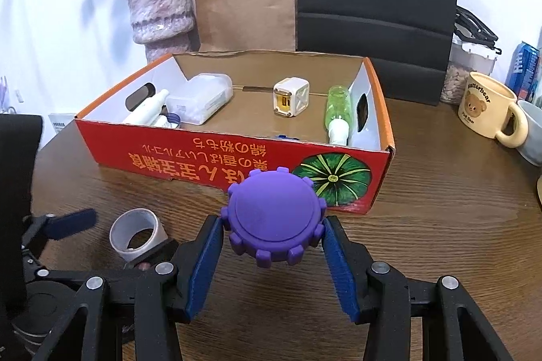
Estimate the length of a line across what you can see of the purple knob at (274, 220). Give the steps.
Real span ≈ 4.6 cm
Opposite edges: (268, 170), (280, 261)
Span in pixels = √((280 - 268)² + (261 - 170)²) = 92 px
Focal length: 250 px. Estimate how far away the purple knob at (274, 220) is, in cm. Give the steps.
Distance from the camera = focal length × real span / span in pixels = 250 × 4.6 / 92 = 12.5 cm
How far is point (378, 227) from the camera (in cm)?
18.5
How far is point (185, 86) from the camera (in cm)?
32.2
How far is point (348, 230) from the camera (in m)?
0.186
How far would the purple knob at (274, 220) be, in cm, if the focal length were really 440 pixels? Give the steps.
Distance from the camera = focal length × real span / span in pixels = 440 × 4.6 / 92 = 22.0 cm
